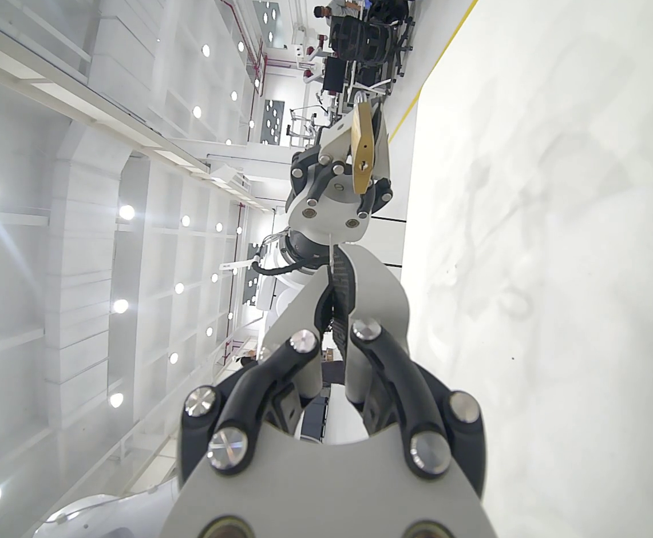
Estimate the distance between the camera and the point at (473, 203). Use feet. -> 1.1 ft.
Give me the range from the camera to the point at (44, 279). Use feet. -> 9.1 ft.
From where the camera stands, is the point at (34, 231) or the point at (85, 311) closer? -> The point at (34, 231).
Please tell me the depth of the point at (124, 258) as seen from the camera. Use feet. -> 12.4 ft.
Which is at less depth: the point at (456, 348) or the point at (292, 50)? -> The point at (456, 348).
